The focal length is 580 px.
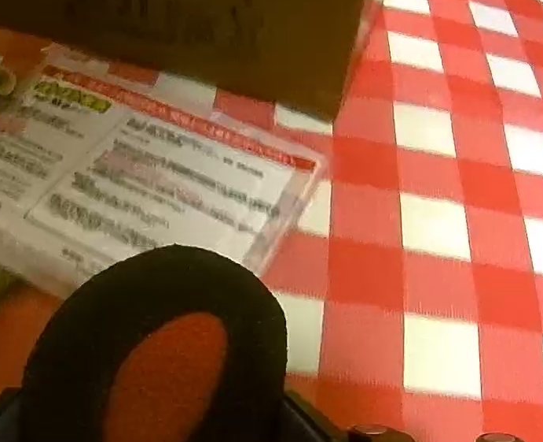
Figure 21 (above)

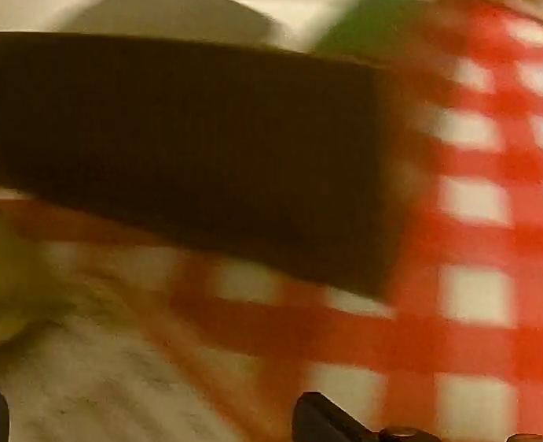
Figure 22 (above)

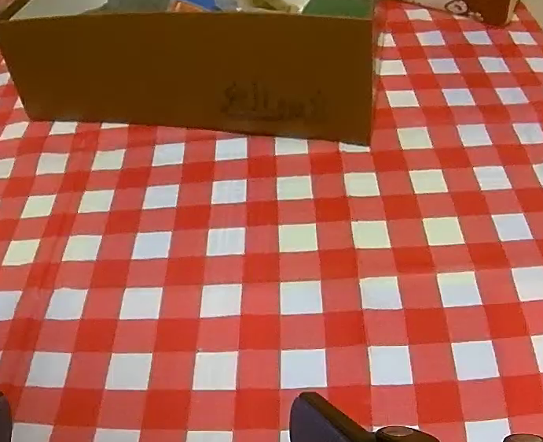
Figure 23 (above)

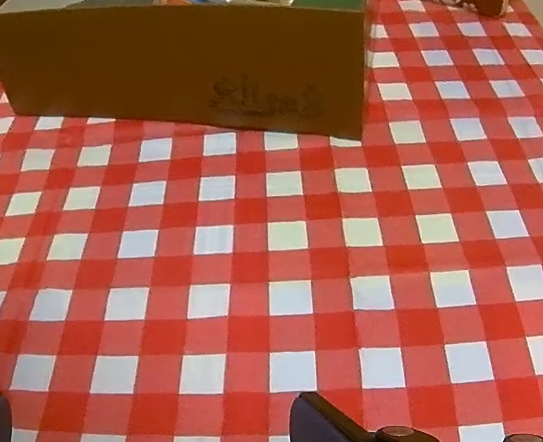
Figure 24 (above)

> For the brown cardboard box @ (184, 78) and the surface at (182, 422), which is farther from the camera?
The brown cardboard box @ (184, 78).
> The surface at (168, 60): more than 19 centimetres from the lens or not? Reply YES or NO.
YES.
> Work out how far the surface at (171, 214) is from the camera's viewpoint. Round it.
44 centimetres.
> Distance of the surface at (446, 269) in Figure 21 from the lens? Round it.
21 centimetres.
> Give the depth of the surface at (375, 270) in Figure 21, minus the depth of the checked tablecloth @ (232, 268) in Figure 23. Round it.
-21 centimetres.
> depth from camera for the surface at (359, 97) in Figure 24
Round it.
45 centimetres.
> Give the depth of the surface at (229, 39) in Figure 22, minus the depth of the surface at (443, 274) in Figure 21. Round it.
18 centimetres.
